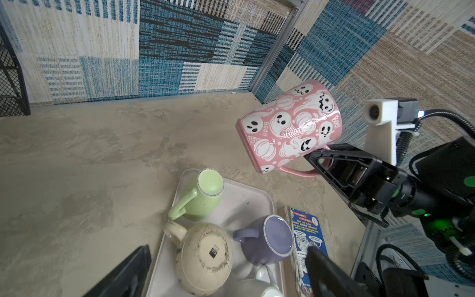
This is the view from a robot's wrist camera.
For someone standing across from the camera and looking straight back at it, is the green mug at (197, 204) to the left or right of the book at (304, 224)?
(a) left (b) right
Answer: b
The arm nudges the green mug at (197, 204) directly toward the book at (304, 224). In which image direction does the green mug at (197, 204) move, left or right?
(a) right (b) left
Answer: a
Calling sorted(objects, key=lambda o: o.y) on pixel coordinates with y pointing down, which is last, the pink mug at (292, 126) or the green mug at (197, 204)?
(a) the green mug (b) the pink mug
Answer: a
